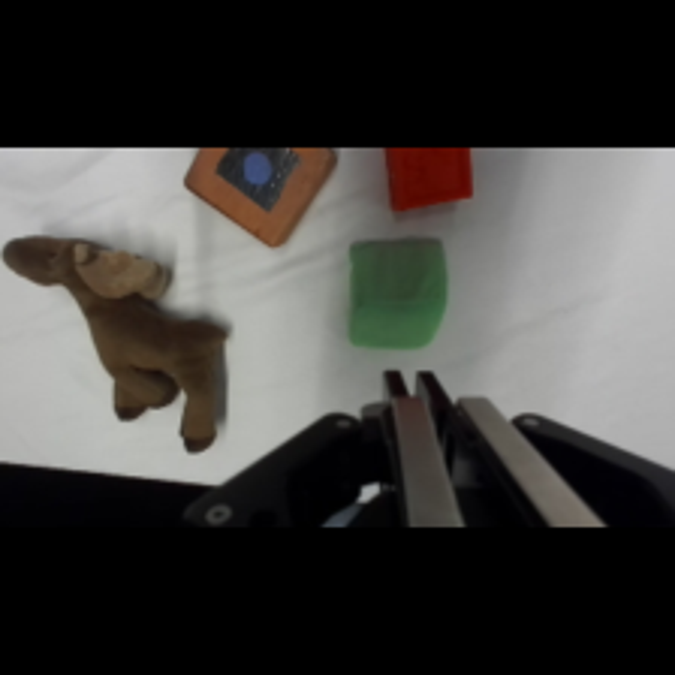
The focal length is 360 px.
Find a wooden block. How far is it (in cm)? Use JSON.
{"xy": [266, 191], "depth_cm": 28.9}
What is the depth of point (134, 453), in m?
0.416
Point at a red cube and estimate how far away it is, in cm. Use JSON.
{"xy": [417, 176], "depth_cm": 26.8}
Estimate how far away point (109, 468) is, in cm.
42.4
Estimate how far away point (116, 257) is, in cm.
29.9
